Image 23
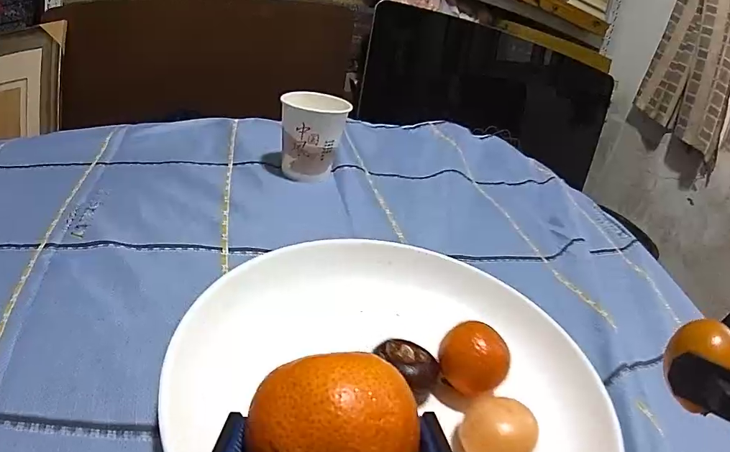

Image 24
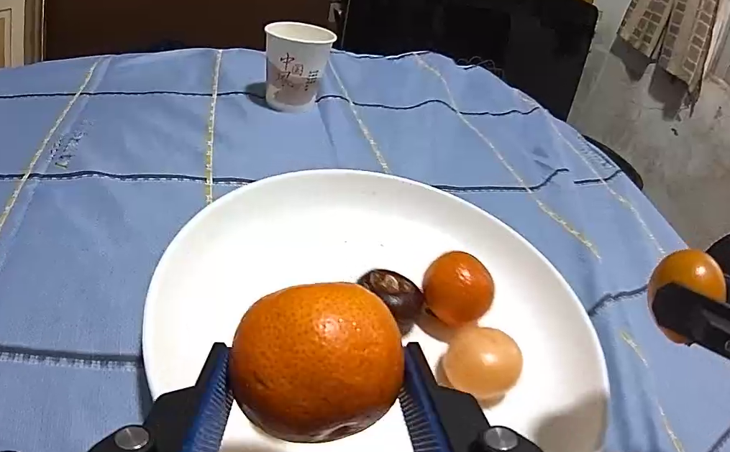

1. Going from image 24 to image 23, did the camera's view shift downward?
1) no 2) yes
1)
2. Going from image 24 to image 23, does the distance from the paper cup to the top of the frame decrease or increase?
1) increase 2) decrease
1)
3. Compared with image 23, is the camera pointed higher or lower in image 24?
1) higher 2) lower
2)
